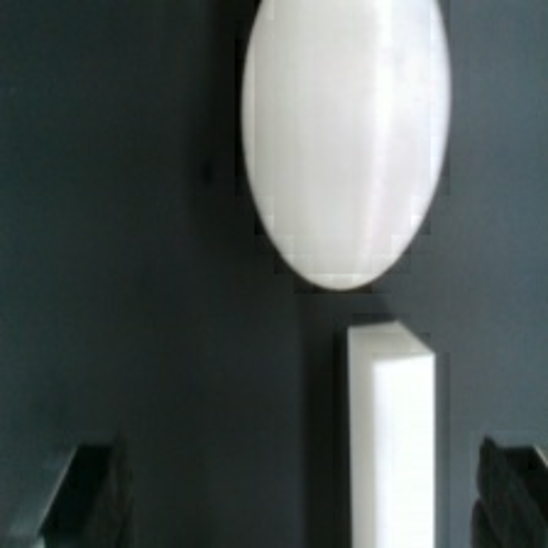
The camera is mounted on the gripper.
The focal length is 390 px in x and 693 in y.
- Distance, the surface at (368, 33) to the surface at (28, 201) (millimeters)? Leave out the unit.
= 122
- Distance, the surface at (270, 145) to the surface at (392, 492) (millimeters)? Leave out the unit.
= 74
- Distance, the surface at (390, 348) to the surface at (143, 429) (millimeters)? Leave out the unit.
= 94
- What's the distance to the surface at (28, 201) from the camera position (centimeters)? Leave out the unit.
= 14.0
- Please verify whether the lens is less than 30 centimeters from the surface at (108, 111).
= Yes.
